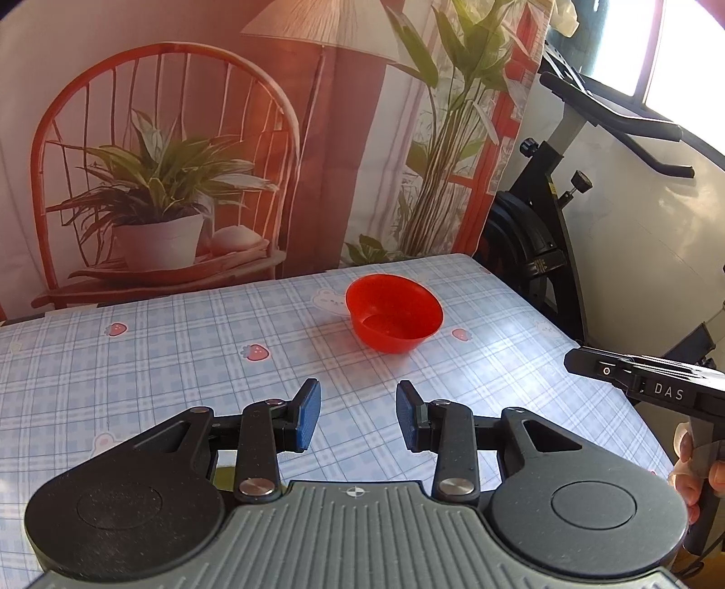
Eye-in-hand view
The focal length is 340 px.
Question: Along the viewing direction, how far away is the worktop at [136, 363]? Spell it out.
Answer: Twenty-nine centimetres.

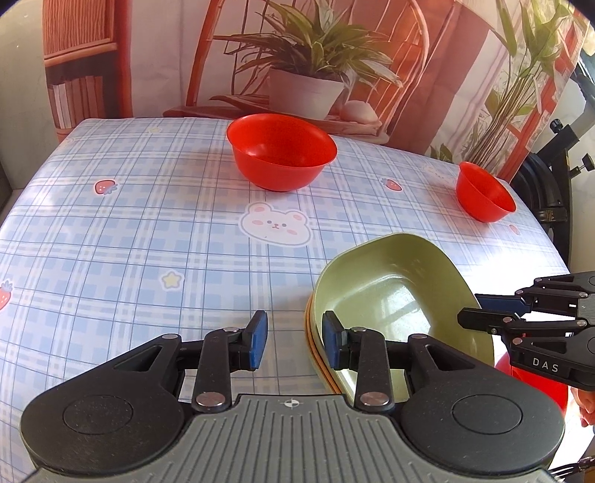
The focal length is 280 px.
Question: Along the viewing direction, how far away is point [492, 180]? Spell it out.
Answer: Thirty-four centimetres.

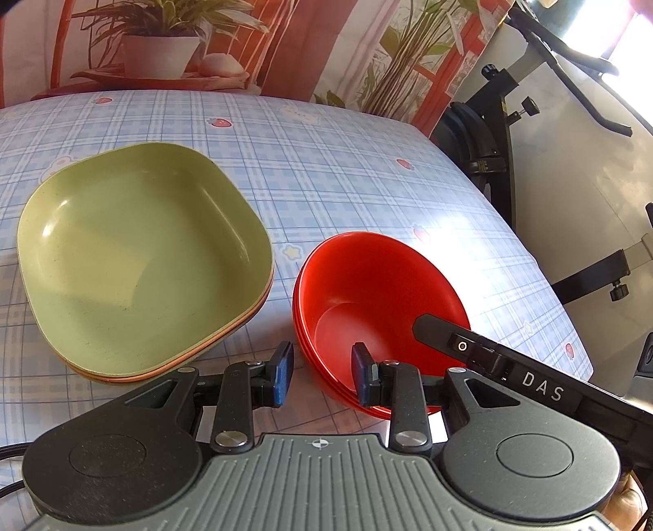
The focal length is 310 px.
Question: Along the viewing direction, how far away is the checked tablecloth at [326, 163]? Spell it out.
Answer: Thirty-two centimetres.

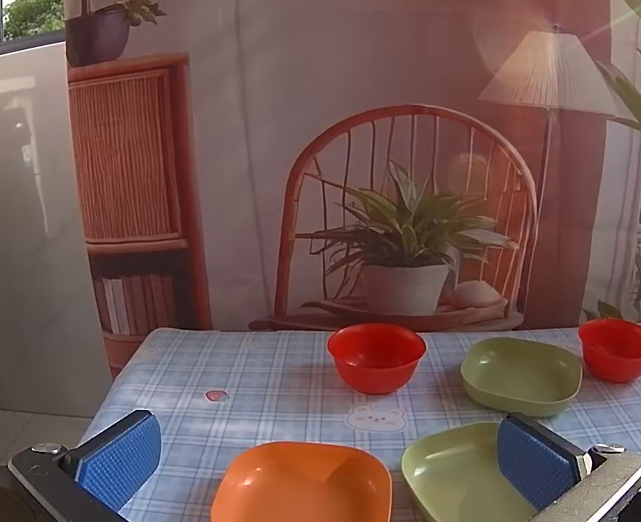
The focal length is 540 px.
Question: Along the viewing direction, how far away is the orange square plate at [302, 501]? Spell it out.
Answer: Forty-three centimetres.

